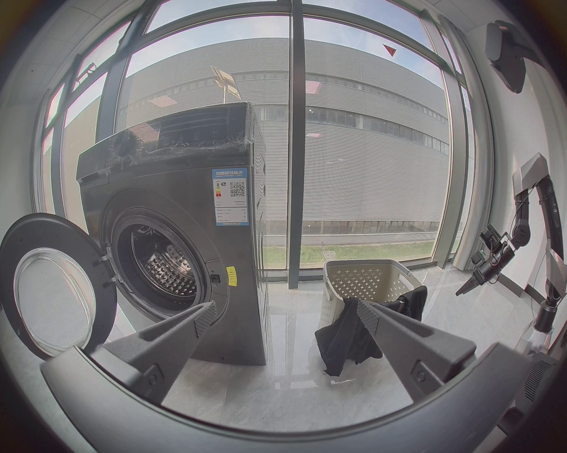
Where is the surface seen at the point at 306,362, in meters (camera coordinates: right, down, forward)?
(0.101, 0.573, 0.509)

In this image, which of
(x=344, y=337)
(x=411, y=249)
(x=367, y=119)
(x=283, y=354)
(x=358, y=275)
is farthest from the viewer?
(x=411, y=249)

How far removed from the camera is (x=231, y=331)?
39.8cm

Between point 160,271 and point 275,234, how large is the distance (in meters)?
0.682

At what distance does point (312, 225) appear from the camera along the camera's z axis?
102.2 cm

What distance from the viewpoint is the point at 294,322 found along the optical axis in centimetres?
72.6

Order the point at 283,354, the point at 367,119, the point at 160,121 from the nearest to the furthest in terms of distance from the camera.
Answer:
the point at 160,121
the point at 283,354
the point at 367,119

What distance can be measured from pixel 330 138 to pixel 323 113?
0.166 metres

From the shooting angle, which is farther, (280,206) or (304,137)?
(280,206)

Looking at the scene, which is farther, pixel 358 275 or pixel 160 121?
pixel 358 275

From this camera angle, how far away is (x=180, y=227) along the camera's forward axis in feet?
0.994

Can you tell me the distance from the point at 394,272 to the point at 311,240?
1.856 ft

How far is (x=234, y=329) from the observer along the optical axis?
0.397 meters

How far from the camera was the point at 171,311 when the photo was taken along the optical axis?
1.259ft

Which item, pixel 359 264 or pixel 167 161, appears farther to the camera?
pixel 359 264

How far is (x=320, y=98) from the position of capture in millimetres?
761

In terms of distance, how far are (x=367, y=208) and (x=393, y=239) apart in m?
0.401

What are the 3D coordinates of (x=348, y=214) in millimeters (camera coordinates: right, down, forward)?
(453, -84, 1009)

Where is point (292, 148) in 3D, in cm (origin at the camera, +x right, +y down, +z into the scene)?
(4.9, -39.6, 72.6)

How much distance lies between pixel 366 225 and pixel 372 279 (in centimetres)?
48.6

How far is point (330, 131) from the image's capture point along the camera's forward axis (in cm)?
83.6

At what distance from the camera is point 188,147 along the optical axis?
0.777 ft

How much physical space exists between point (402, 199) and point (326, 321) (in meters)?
1.050
